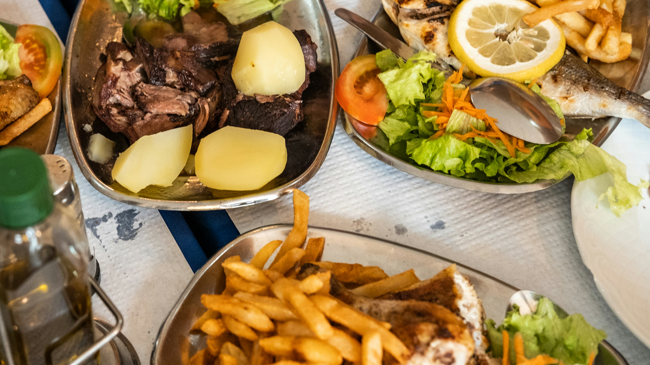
How long do you think the serving spoon at x=485, y=92 is in centimetres?

18.0 centimetres

Camera-to-glass bottle with oil at x=38, y=276 range in centimetres?

34.1 centimetres

Give me the range from the camera to the serving spoon at x=485, y=92. (in centimetres)

53.1 centimetres

